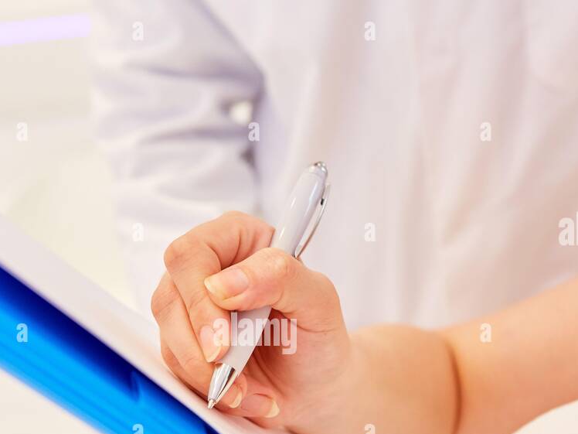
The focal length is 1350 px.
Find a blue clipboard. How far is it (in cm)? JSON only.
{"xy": [91, 381], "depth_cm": 45.8}
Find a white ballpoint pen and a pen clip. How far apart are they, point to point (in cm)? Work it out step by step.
White ballpoint pen: at (291, 244), depth ≈ 57.1 cm
Pen clip: at (314, 223), depth ≈ 58.8 cm
Offset across the image ≈ 1.5 cm
Depth offset = 58.8 − 57.1 = 1.7 cm
Straight-line distance = √(offset across the image² + depth offset²) = √(1.5² + 1.7²) = 2.3 cm
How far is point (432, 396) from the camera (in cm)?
70.3
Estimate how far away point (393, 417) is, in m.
0.678
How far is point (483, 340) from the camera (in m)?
0.719
